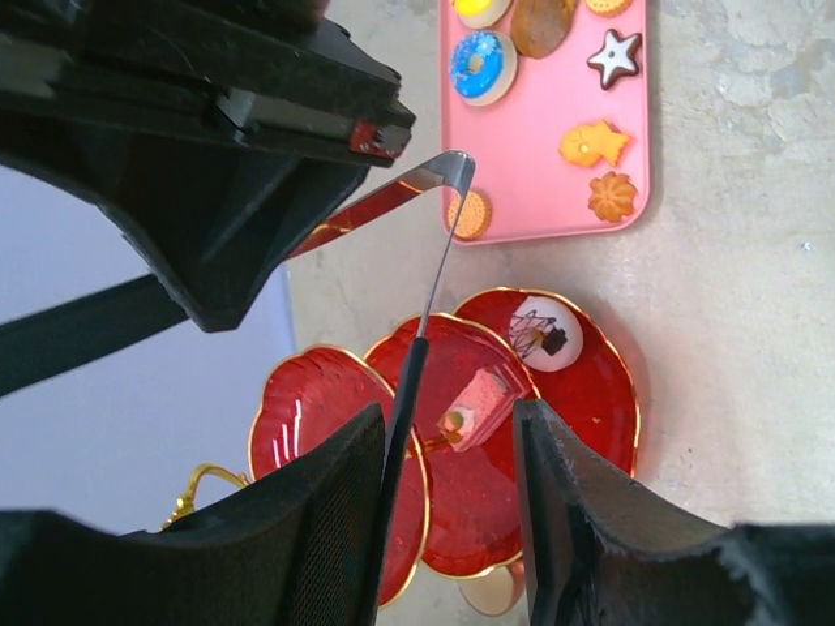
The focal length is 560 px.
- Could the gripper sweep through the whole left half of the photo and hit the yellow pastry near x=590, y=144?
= no
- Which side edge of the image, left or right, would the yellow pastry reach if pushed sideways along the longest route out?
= left
